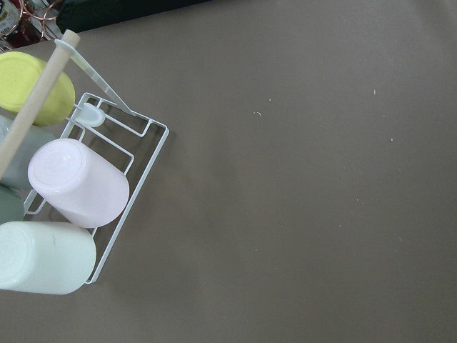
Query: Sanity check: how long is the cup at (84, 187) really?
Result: 4.0 inches.
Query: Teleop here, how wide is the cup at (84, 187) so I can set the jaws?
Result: 2.5 inches.
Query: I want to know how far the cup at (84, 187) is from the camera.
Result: 11.7 inches.
